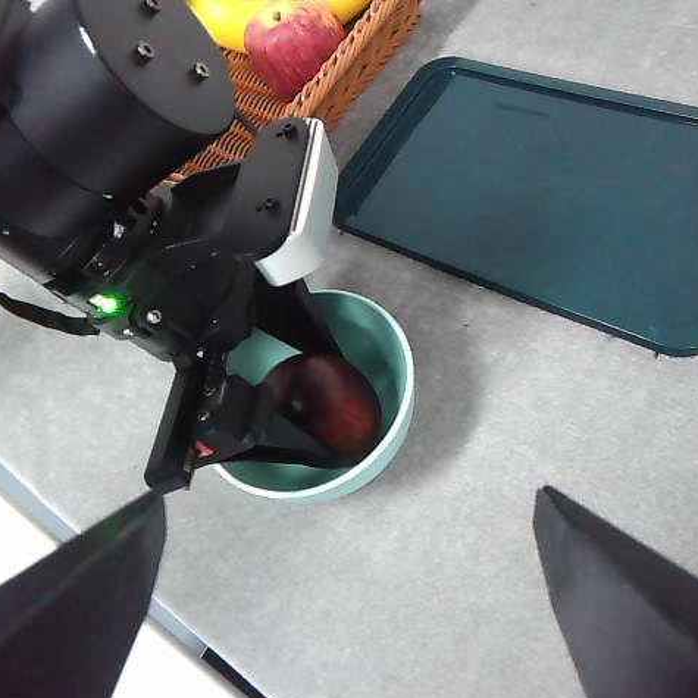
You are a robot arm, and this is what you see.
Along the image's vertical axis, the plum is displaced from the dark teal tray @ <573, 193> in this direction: down.
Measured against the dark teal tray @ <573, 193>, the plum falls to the left in the image.
